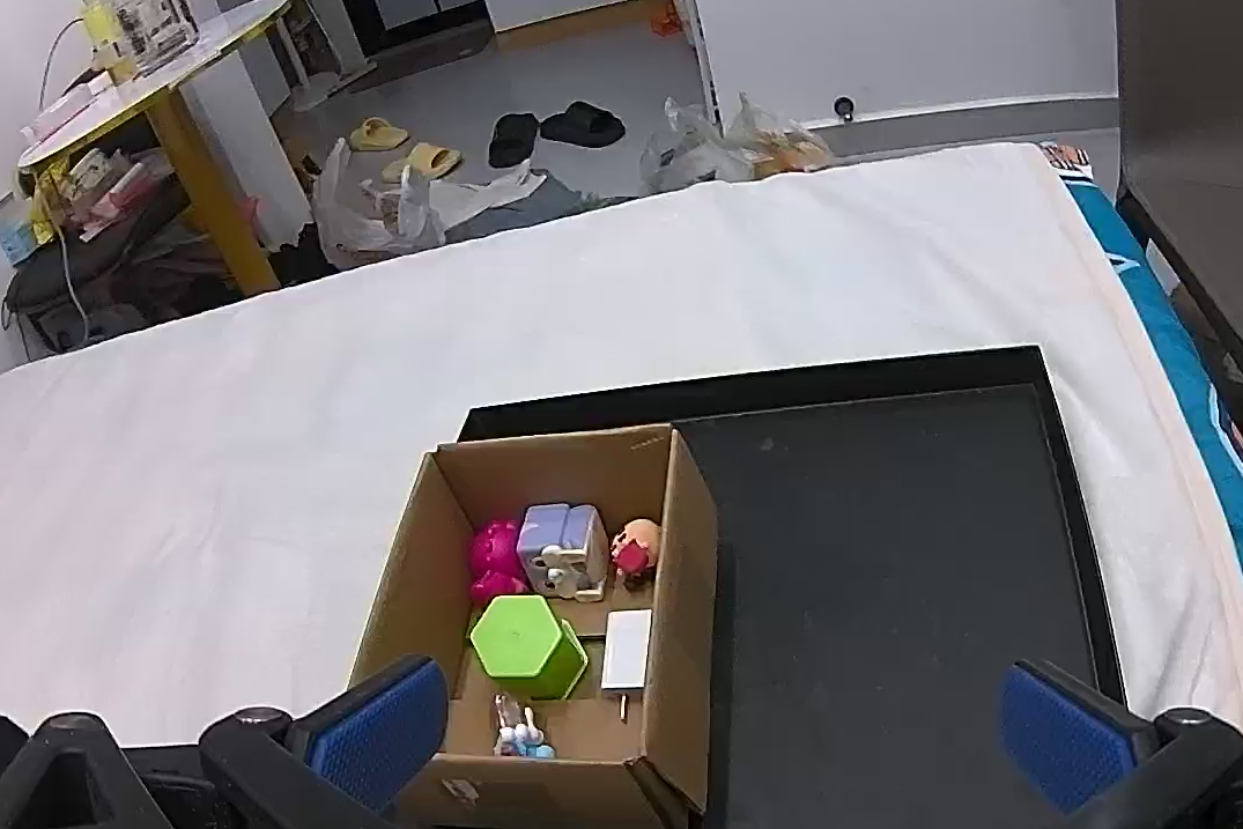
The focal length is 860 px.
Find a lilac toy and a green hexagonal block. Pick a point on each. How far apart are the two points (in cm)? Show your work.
Lilac toy: at (561, 543), depth ≈ 47.0 cm
Green hexagonal block: at (530, 644), depth ≈ 42.1 cm
Gap in the image plane ≈ 4.7 cm
Depth gap = 47.0 - 42.1 = 4.9 cm
Total distance = √(gap in the image plane² + depth gap²) = √(4.7² + 4.9²) = 6.8 cm
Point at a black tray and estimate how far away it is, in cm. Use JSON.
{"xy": [882, 572], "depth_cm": 47.7}
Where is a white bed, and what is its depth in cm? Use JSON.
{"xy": [212, 434], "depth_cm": 71.5}
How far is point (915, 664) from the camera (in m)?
0.436
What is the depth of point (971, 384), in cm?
55.3
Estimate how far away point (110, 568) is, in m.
0.619
